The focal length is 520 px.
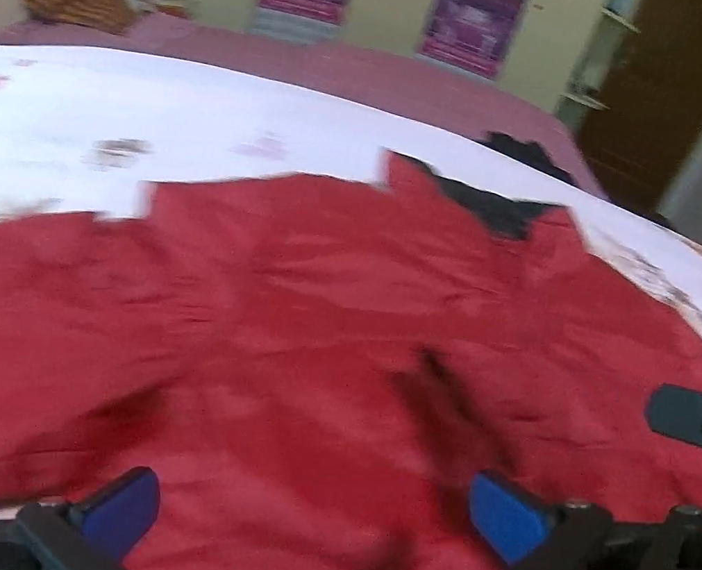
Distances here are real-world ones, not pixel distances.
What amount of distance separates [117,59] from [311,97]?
0.671 feet

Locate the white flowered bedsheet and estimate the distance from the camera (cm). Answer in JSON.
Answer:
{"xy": [18, 117], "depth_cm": 34.5}

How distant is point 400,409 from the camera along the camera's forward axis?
8.72 inches

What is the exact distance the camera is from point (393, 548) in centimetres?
16.7

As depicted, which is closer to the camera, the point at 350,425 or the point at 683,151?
the point at 350,425

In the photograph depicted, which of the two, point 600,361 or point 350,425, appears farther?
point 600,361

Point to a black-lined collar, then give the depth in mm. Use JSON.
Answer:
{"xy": [497, 214], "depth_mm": 399}

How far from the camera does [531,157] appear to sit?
1095 mm

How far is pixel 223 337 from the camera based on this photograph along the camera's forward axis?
223 millimetres

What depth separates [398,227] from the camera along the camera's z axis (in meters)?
0.318

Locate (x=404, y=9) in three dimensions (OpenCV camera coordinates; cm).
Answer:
(24.3, -122.0, 205.6)

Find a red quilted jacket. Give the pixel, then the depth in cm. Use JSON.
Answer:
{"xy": [303, 325], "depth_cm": 24.2}

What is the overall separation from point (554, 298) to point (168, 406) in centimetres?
25.7

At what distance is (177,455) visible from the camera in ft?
0.576

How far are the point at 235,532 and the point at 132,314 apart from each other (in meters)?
0.107

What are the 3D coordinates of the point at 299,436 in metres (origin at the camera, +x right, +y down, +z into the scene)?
(-0.020, 0.058, 0.195)

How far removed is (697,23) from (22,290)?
11.015 ft

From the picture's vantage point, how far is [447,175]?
17.69 inches

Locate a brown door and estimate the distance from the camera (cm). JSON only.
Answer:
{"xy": [678, 62], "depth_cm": 240.3}

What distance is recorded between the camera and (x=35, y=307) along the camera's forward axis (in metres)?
0.199

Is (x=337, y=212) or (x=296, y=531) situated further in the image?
(x=337, y=212)
